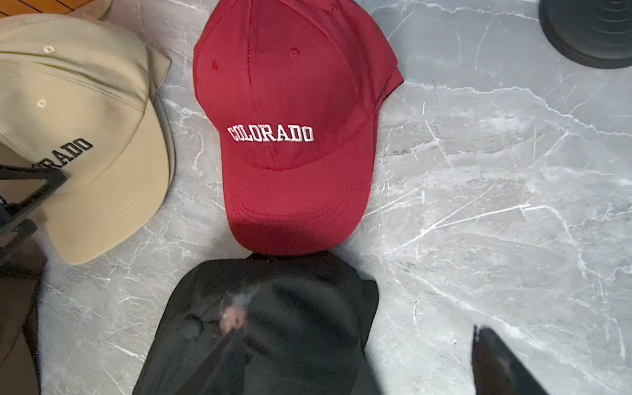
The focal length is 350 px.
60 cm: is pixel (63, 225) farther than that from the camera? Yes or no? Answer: no
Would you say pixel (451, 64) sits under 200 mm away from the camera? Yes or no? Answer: no
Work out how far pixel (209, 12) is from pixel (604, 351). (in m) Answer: ~0.530 m
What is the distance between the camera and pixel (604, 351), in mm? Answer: ~273 mm
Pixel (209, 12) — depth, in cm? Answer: ~44.8 cm
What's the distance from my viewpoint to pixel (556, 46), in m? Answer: ~0.297 m
